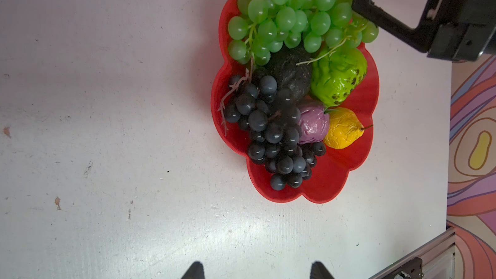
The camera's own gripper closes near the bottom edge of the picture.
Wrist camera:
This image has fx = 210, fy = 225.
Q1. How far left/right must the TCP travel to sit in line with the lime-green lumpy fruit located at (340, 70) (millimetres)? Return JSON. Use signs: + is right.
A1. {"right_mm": 101}

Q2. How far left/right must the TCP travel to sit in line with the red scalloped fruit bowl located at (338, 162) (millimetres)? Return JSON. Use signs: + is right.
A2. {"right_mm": 122}

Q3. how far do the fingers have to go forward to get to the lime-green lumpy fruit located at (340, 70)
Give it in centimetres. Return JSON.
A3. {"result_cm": 19.7}

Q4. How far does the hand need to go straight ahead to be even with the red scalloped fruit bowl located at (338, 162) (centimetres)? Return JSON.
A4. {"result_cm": 20.4}

